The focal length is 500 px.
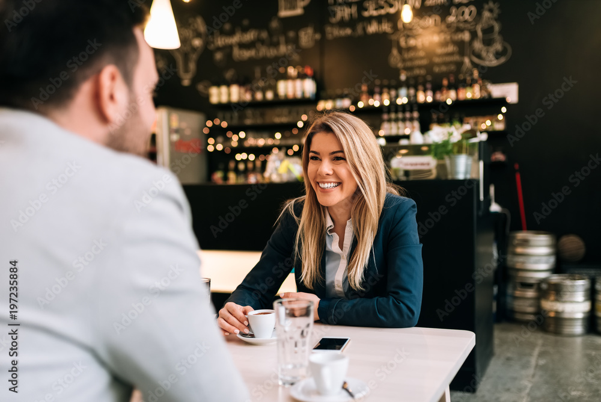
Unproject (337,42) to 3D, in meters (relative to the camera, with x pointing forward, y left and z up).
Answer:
(5.99, -0.44, 1.89)

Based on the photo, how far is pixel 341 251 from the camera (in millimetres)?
1886

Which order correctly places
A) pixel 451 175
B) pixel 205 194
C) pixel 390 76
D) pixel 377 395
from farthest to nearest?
pixel 390 76, pixel 205 194, pixel 451 175, pixel 377 395

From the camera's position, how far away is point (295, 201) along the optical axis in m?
2.12

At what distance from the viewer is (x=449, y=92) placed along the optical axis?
17.2 ft

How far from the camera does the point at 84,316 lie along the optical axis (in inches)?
21.0

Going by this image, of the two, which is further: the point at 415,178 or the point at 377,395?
the point at 415,178

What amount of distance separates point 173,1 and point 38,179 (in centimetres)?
721

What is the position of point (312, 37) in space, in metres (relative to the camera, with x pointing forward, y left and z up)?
(6.13, -0.14, 1.99)

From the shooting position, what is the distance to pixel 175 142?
20.6ft

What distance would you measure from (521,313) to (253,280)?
3.49 meters

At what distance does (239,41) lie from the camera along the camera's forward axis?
21.6 ft

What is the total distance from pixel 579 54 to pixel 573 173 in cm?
116

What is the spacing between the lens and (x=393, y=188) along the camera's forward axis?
2.16m

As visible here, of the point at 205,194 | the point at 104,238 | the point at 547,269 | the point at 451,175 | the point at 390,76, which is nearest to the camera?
the point at 104,238

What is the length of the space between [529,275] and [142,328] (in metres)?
4.56

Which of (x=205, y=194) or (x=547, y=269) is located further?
(x=547, y=269)

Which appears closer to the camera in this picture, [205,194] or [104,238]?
[104,238]

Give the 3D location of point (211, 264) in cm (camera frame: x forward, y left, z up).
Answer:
(349, 62, -44)

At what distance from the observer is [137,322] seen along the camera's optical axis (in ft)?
1.73

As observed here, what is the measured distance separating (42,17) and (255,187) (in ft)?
8.97

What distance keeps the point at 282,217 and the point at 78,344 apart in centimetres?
152

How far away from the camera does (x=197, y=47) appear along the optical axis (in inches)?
271
